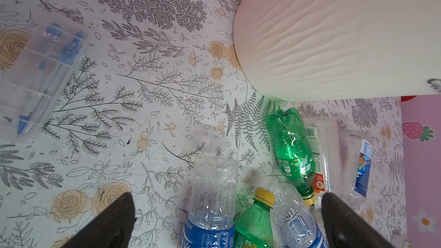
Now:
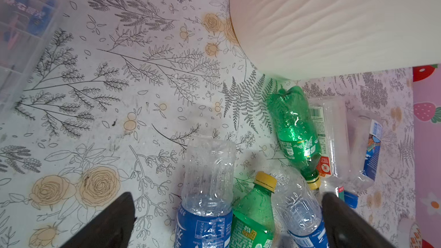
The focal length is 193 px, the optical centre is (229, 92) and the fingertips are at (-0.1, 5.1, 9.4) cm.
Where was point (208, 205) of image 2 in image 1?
[213, 219]
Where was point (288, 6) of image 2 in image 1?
[286, 42]
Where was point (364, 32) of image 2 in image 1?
[352, 69]
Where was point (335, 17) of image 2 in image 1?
[327, 54]
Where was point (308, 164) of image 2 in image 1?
[304, 181]
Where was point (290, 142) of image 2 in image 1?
[287, 160]
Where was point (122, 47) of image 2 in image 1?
[138, 72]
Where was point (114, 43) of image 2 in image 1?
[131, 68]
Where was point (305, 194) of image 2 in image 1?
[301, 210]
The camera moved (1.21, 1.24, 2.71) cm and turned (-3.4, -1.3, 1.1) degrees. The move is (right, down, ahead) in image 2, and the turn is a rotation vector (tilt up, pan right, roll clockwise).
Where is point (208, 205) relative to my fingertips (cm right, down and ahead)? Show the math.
In image 1: (213, 219)
Lens distortion: small
With the camera's turn undone = (213, 219) rotated by (3.4, 1.3, -1.1) degrees = (220, 203)
Disparity in x = 220 - 208 = 12 px
Pixels from centre = 220 - 229 = -9 px
Depth = (focal length * move right - pixels from centre * move ahead) / disparity = (193 * 1.21 - (-9) * 2.71) / 12 = (233.53 - (-24.39)) / 12 = 257.92 / 12 = 21.5 cm
Right of the camera ~ -2.4 cm
Down from the camera ~ 11.6 cm
Offset = (right, down, depth) - fingertips = (-2.4, 11.6, 21.5) - (-0.1, 5.1, 9.4) = (-2.3, 6.5, 12.1) cm
If I closed now, would that point be between the fingertips? no
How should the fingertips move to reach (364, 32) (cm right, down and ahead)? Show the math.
In image 1: (352, 69)
Lens distortion: small, but non-square pixels can throw off triangulation
Depth by eye ~ 17.5 cm
Right of the camera ~ 12.2 cm
Down from the camera ~ -5.1 cm
Offset = (right, down, depth) - fingertips = (12.2, -5.1, 17.5) - (-0.1, 5.1, 9.4) = (12.3, -10.2, 8.1) cm
If I closed now, would that point be between the fingertips? no
